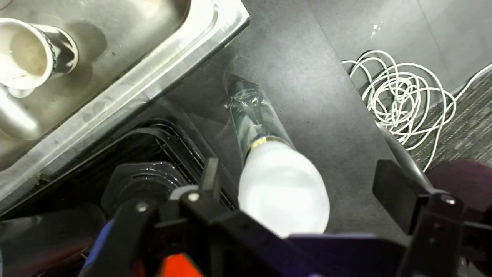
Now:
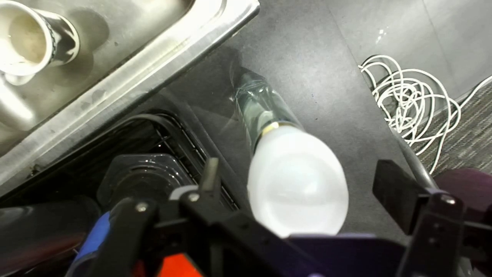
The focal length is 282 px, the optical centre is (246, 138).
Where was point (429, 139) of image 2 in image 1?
[426, 132]
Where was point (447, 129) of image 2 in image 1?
[443, 121]
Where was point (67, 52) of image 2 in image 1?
[67, 64]
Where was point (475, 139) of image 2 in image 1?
[471, 131]
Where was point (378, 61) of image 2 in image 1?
[373, 56]
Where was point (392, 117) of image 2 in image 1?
[388, 112]
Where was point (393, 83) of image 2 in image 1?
[388, 77]
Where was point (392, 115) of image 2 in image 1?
[388, 110]
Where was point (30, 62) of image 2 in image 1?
[32, 75]
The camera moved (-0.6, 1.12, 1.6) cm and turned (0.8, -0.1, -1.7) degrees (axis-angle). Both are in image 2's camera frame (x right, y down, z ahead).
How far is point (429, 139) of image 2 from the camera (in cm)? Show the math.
Match in image 1: (426, 132)
Lens distortion: small
Corrected for the turn = (426, 132) rotated by (-0.8, 0.1, 1.7) degrees = (427, 141)
Shift in x = 427 - 429 = -2 px, too small to triangulate
Depth by eye ~ 140.6 cm
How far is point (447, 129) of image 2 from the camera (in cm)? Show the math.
Match in image 1: (443, 121)
Lens distortion: small
Corrected for the turn = (443, 121) rotated by (-0.8, 0.1, 1.7) degrees = (444, 131)
Shift in x = 444 - 447 = -3 px, too small to triangulate
Depth by eye ~ 139.8 cm
